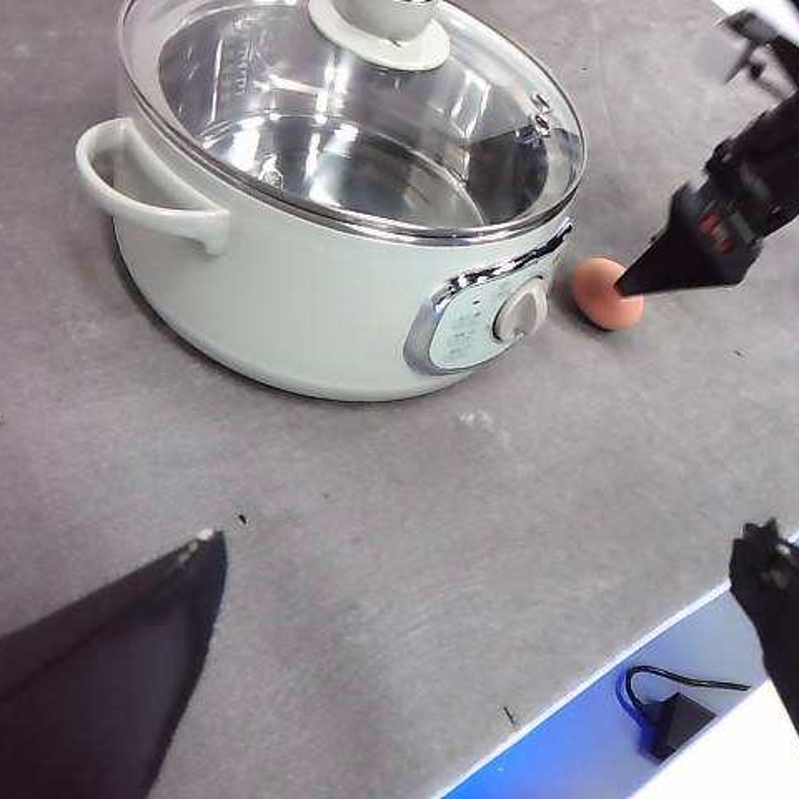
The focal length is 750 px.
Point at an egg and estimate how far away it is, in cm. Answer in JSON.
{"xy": [605, 295], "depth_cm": 52.9}
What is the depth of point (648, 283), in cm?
49.0
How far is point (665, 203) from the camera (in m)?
0.69
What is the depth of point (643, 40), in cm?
89.7
